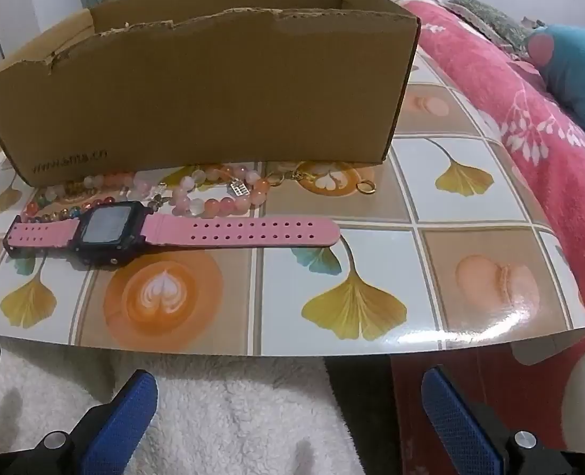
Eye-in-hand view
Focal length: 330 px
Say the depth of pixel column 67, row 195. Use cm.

~23.9 centimetres.

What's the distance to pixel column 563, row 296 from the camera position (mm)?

~163 millimetres.

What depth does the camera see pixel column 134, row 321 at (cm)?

~16.7 centimetres.

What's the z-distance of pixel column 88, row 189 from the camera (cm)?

~24.2 centimetres.

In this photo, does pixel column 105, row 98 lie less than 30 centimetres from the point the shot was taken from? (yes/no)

Yes.

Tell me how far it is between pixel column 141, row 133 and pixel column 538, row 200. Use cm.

~37.2 centimetres.

